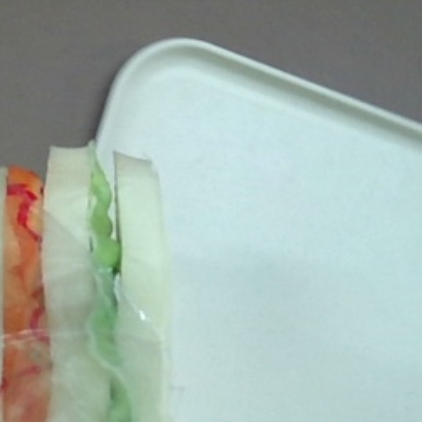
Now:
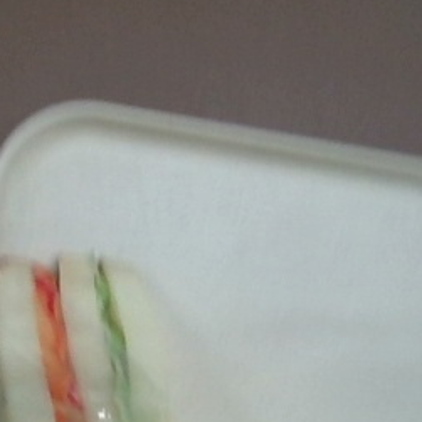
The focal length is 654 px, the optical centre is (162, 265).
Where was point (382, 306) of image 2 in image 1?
[390, 243]
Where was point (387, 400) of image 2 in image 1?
[379, 315]
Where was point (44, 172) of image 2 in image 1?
[153, 88]
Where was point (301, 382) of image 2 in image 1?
[317, 288]
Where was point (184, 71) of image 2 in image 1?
[274, 27]
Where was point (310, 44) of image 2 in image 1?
[378, 24]
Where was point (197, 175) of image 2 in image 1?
[269, 113]
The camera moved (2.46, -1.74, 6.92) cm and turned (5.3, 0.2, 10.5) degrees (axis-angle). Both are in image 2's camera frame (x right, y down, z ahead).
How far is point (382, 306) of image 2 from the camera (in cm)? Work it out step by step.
Same point in image 1: (390, 243)
Lens distortion: small
With the camera's turn undone = (390, 243) rotated by (-5.3, -0.2, -10.5) degrees = (385, 262)
Disparity in y = 262 - 306 = -44 px
Pixels from centre = 262 - 265 = -3 px
Depth = (focal length · move down - pixels from centre · move ahead) / disparity = (654 · (-1.74) - (-3) · 6.92) / (-44) = (-1137.96 - (-20.76)) / (-44) = -1117.2 / (-44) = 25.4 cm
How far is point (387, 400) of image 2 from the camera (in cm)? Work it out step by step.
Same point in image 1: (379, 315)
Lens distortion: small
With the camera's turn undone = (379, 315) rotated by (-5.3, -0.2, -10.5) degrees = (389, 335)
Disparity in y = 335 - 400 = -65 px
Pixels from centre = 335 - 265 = 70 px
Depth = (focal length · move down - pixels from centre · move ahead) / disparity = (654 · (-1.74) - 70 · 6.92) / (-65) = (-1137.96 - 484.4) / (-65) = -1622.36 / (-65) = 25.0 cm
